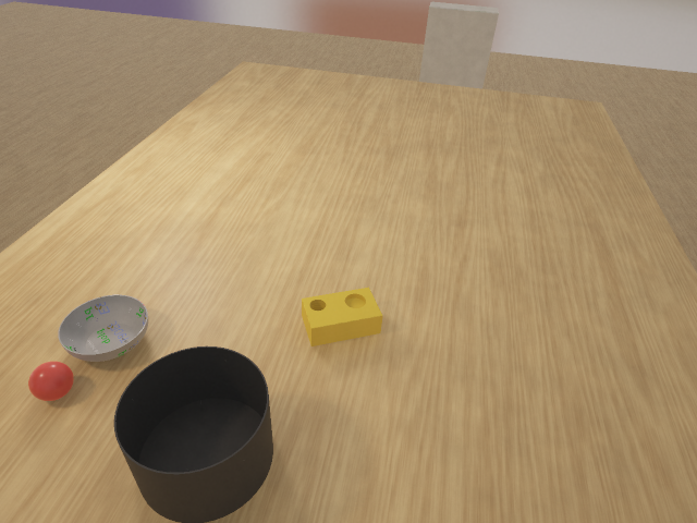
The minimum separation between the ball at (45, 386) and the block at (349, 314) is 0.253m.
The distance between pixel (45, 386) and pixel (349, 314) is 0.322m.
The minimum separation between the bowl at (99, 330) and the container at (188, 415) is 0.089m.
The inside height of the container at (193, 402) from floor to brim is 0.080m.
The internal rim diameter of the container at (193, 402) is 0.123m.
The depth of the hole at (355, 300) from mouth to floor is 0.007m.
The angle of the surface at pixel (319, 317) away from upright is 90 degrees.
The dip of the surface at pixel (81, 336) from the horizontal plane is 36 degrees.
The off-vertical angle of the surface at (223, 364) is 0 degrees.
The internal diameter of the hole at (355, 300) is 0.026m.
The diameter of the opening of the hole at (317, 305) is 0.020m.
